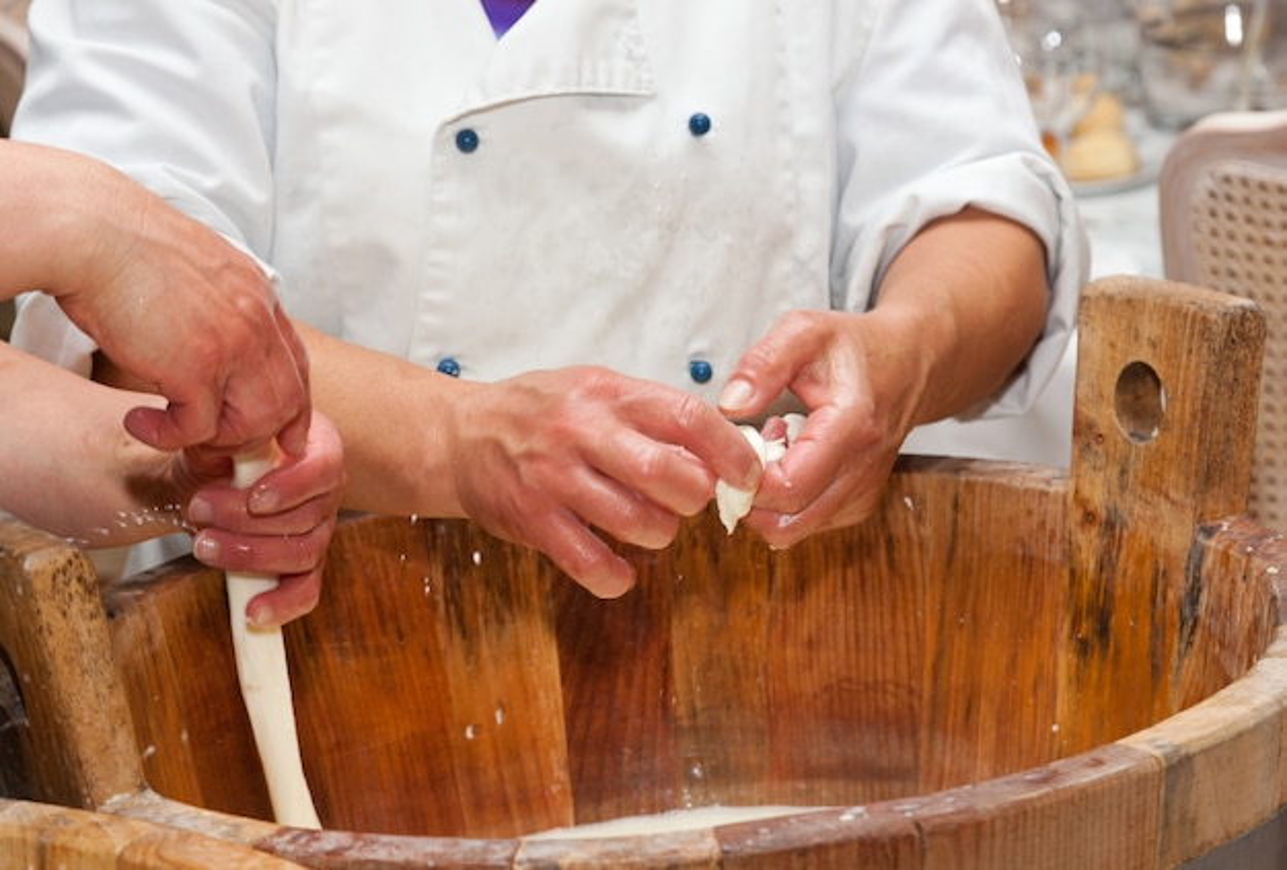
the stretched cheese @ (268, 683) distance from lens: 1.7 m
